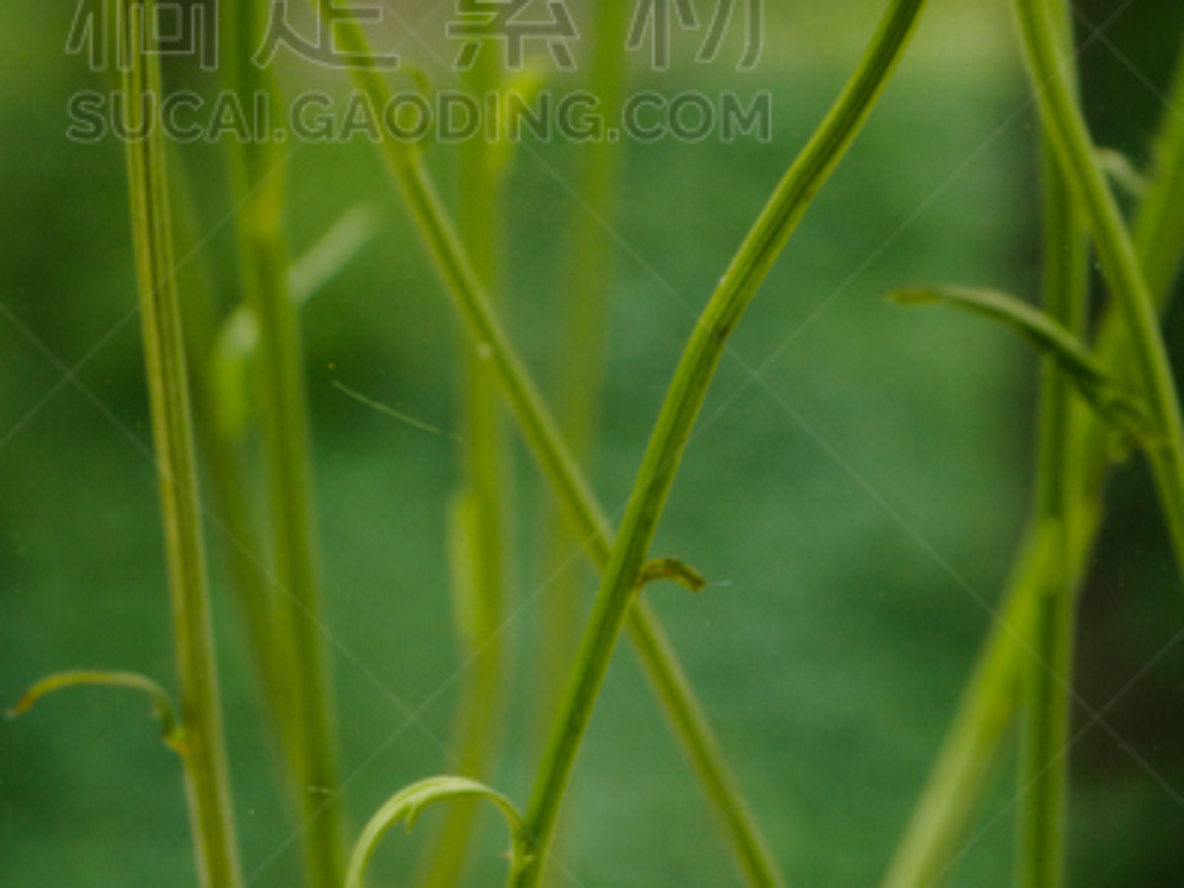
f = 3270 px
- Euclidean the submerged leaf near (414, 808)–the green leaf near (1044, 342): 4.3 cm
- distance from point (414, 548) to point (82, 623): 2.9 cm
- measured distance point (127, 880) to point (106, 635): 2.8 cm
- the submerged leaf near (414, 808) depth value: 16.9 cm
